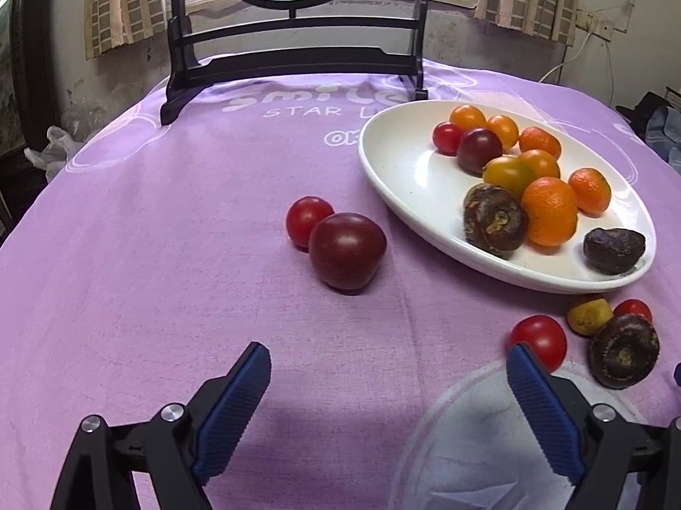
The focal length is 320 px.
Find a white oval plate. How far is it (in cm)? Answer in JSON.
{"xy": [423, 183], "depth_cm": 24.3}
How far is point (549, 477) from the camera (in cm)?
11.1
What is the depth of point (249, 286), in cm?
17.1
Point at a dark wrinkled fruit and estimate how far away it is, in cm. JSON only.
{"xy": [624, 349], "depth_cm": 13.4}
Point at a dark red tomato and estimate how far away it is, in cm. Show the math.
Location: (306, 212)
Opposite edges: (290, 238), (321, 198)
Span in pixels = sqrt((321 - 290)^2 + (238 - 198)^2) = 51 px
Physical span ≈ 3.0 cm
Distance from the camera = focal length * physical span / span in pixels = 320 * 3.0 / 51 = 18.8 cm
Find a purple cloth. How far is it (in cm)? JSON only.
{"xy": [154, 257], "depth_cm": 17.5}
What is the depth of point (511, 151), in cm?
30.2
